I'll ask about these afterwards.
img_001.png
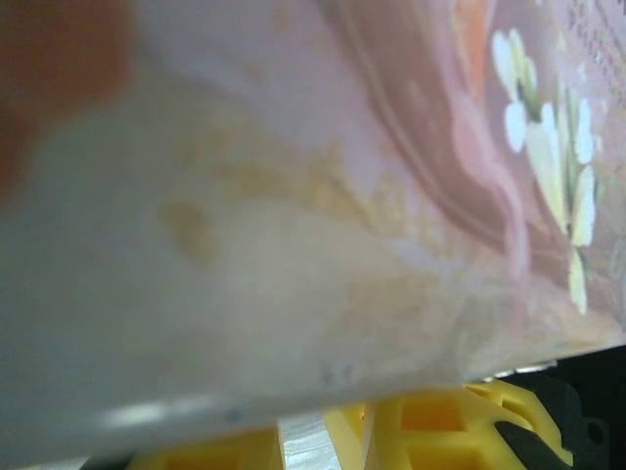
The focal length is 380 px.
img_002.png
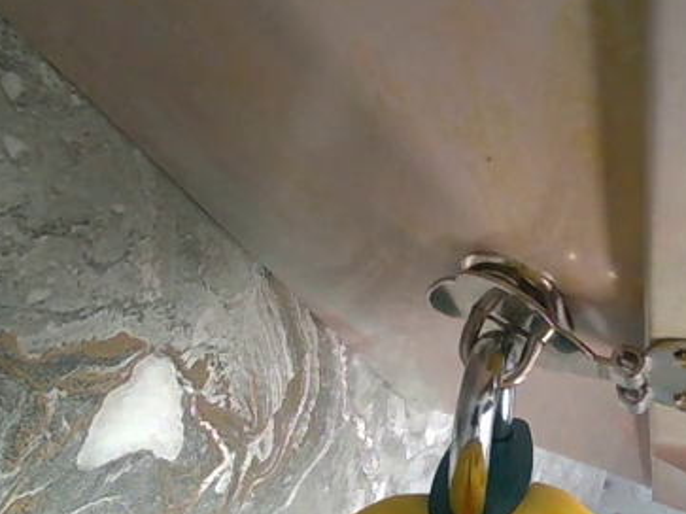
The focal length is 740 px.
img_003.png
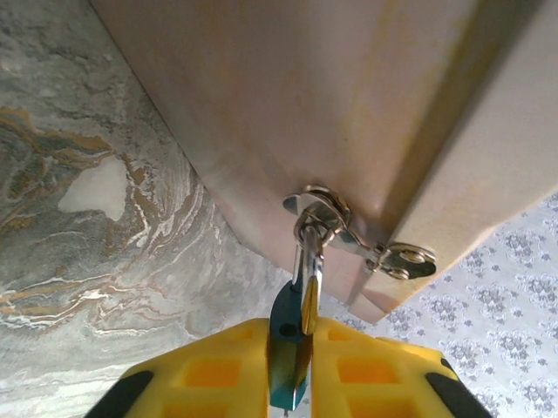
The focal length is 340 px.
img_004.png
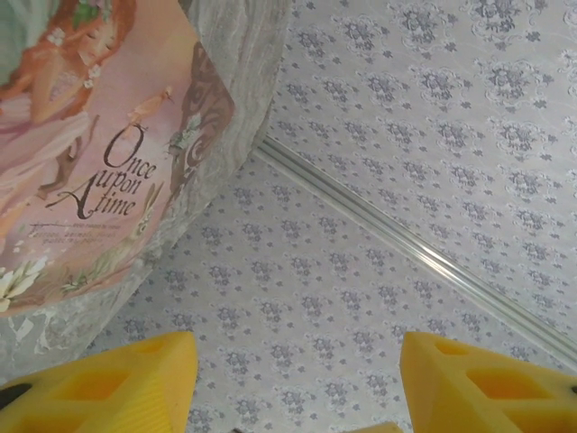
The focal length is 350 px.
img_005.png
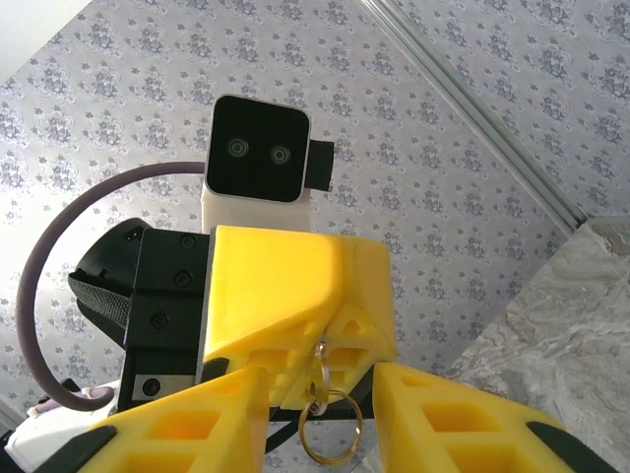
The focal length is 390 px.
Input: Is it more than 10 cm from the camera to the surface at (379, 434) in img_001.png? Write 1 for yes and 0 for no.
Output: 0
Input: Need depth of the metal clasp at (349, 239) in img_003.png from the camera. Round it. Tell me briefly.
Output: Approximately 8 cm.
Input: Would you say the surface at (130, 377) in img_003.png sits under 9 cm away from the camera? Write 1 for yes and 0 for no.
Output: 1
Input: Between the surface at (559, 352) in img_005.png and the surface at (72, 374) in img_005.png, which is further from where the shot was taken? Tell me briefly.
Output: Probably the surface at (72, 374) in img_005.png.
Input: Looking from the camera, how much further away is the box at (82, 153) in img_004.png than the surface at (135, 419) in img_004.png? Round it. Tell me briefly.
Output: Roughly 10 cm.
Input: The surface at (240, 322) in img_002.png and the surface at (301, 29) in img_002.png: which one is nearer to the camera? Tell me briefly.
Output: That's the surface at (301, 29) in img_002.png.
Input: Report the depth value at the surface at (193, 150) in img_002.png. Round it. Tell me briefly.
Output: Roughly 10 cm.
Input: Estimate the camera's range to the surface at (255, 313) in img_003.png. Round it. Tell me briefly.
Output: That's 33 cm.
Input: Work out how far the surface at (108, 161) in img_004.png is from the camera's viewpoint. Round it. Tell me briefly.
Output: The depth is 18 cm.
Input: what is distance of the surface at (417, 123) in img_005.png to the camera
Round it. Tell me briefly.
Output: It's 74 cm away.
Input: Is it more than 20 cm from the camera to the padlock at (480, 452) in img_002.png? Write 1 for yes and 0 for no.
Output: 0
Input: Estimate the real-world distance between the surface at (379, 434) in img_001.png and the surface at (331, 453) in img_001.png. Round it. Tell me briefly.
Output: Somewhere around 14 cm.
